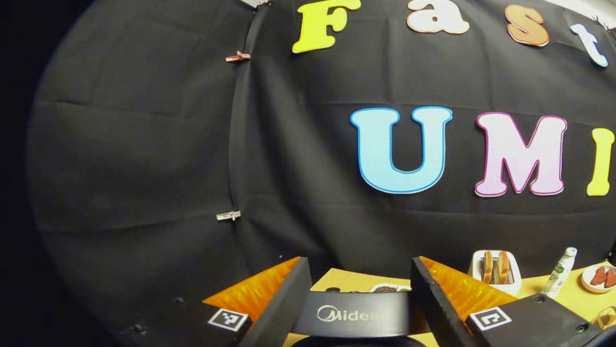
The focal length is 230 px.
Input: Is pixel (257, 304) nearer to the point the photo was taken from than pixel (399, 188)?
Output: yes
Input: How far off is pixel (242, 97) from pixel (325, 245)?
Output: 748 millimeters
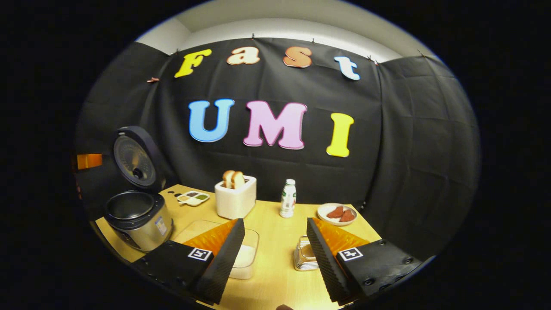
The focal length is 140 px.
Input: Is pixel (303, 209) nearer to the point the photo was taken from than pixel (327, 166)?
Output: yes
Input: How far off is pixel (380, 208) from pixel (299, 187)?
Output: 624 millimeters
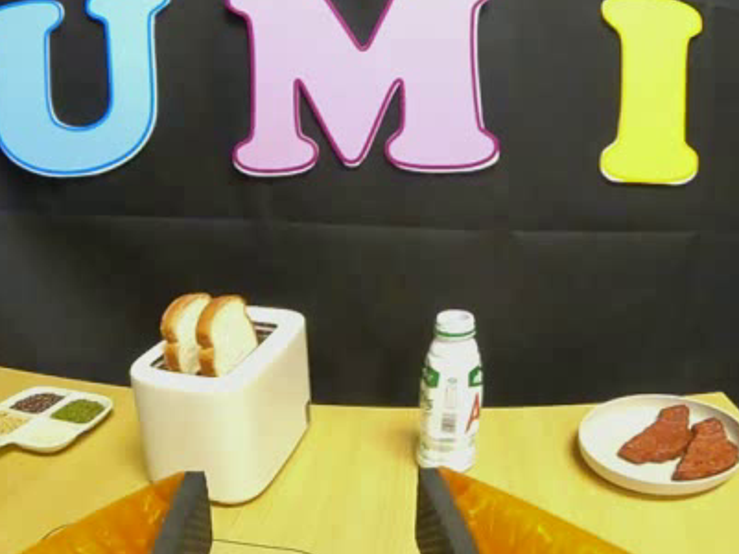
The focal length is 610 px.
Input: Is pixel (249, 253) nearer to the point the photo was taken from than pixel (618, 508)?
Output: no
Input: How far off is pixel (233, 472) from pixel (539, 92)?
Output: 662 millimeters
